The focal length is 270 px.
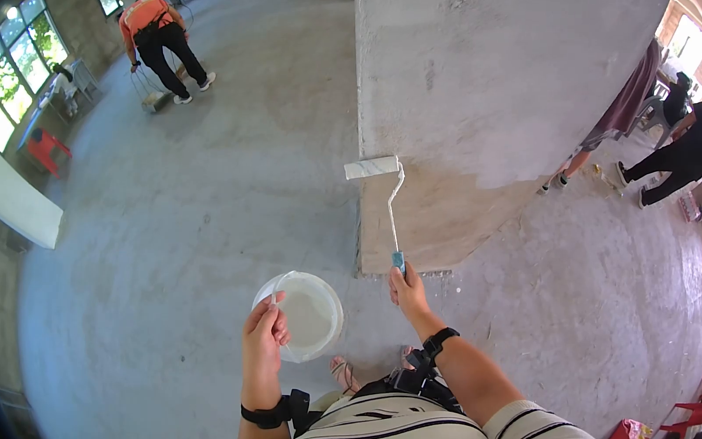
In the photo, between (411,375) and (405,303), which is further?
(405,303)

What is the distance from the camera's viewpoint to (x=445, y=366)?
1.272 feet

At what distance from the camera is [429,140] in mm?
459

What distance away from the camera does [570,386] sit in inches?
40.77

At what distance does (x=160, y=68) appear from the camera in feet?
5.840

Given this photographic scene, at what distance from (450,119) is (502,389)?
44.4 centimetres

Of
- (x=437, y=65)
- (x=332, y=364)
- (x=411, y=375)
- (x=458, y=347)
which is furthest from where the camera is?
(x=332, y=364)

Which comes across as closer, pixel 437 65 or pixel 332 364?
pixel 437 65

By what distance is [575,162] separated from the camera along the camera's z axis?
1.476m

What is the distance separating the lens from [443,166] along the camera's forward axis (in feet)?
1.746

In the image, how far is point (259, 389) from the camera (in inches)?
12.30

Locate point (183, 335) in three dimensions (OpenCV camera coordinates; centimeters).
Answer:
(-104.1, 72.3, 132.8)

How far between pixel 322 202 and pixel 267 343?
1.343 metres

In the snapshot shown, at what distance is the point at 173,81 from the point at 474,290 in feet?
10.104

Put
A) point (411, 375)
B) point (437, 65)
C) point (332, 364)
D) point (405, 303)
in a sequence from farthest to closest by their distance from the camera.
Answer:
point (332, 364) → point (405, 303) → point (411, 375) → point (437, 65)

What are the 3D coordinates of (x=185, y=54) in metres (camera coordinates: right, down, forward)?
(-1.563, -1.492, 1.802)

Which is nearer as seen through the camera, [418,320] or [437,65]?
[437,65]

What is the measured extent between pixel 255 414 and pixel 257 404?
2.0 centimetres

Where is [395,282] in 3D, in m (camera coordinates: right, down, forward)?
(0.085, 0.121, 0.503)

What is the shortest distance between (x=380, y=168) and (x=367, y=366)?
111.3cm

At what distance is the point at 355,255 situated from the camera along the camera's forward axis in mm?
1479

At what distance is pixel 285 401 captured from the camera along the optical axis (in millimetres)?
331

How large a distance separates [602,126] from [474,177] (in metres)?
1.204
